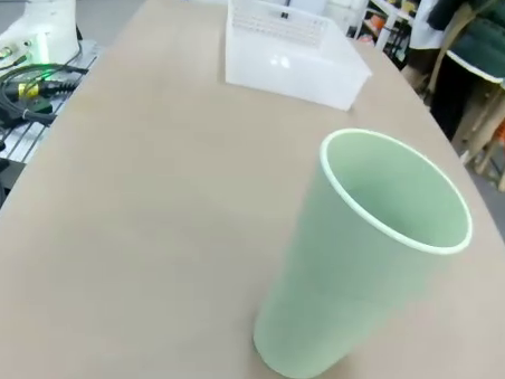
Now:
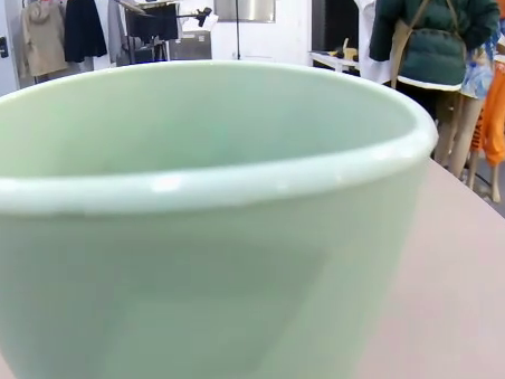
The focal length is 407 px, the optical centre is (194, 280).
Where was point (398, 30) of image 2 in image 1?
[461, 10]
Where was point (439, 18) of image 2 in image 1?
[504, 16]
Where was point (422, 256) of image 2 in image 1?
hidden
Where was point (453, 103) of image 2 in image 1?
[490, 91]
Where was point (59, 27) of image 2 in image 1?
out of view
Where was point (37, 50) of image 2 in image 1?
out of view
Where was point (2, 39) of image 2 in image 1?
out of view
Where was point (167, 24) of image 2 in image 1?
out of view
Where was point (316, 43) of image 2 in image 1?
out of view
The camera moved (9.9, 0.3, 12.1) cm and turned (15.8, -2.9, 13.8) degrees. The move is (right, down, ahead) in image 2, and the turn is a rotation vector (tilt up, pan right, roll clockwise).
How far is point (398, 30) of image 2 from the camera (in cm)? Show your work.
Match in image 1: (461, 10)
Lens distortion: too large to triangulate
Depth by eye ≈ 138.7 cm
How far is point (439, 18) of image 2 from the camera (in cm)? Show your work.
Match in image 1: (504, 16)
Lens distortion: too large to triangulate
Depth by eye ≈ 121.3 cm
